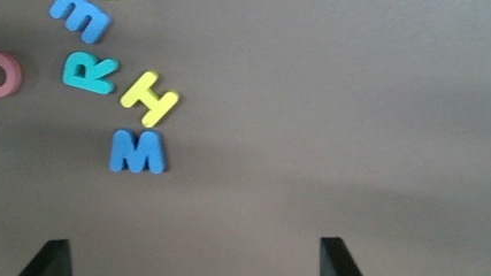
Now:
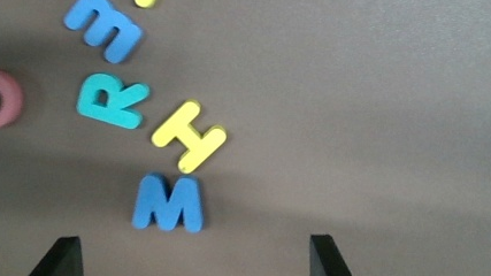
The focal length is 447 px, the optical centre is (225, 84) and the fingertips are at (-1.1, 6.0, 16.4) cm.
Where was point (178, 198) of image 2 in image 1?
[143, 147]
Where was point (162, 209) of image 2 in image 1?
[131, 156]
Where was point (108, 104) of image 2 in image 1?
[86, 75]
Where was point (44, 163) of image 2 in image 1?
[40, 123]
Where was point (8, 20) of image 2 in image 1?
[7, 12]
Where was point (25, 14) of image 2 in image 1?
[20, 7]
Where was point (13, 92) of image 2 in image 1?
[14, 68]
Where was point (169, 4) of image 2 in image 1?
out of view
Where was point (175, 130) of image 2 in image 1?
[138, 94]
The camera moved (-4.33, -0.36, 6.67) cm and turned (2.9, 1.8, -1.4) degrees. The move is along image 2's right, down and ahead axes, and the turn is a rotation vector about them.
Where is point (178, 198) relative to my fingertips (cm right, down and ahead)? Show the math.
Same point in image 1: (143, 147)
Lens distortion: small
Without the rotation = (143, 147) rotated by (-2.9, -1.8, 1.4) degrees = (126, 169)
Disparity in x = 126 − 178 = -52 px
Pixels from centre = 126 − 225 = -99 px
Depth = (focal length × move right − pixels from centre × move ahead) / disparity = (447 × (-4.33) − (-99) × 6.67) / (-52) = (-1935.51 − (-660.33)) / (-52) = -1275.18 / (-52) = 24.5 cm
Right of the camera = (x − centre x) × depth / focal length = (178 − 225) × 24.5 / 447 = -2.6 cm
Down from the camera = (y − centre y) × depth / focal length = (198 − 84) × 24.5 / 447 = 6.2 cm
From the fingertips = (right, down, depth) − fingertips = (-2.6, 6.2, 24.5) − (-1.1, 6.0, 16.4) = (-1.5, 0.2, 8.1) cm
Would closing now pinch that exact spot? no
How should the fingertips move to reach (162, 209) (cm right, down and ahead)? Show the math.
Same point in image 1: (131, 156)
Lens distortion: small
Without the rotation = (131, 156) rotated by (-2.9, -1.8, 1.4) degrees = (113, 177)
Disparity in x = 113 − 162 = -49 px
Pixels from centre = 113 − 225 = -112 px
Depth = (focal length × move right − pixels from centre × move ahead) / disparity = (447 × (-4.33) − (-112) × 6.67) / (-49) = (-1935.51 − (-747.04)) / (-49) = -1188.47 / (-49) = 24.3 cm
Right of the camera = (x − centre x) × depth / focal length = (162 − 225) × 24.3 / 447 = -3.4 cm
Down from the camera = (y − centre y) × depth / focal length = (209 − 84) × 24.3 / 447 = 6.8 cm
From the fingertips = (right, down, depth) − fingertips = (-3.4, 6.8, 24.3) − (-1.1, 6.0, 16.4) = (-2.3, 0.8, 7.9) cm
Would closing now pinch that exact spot? no
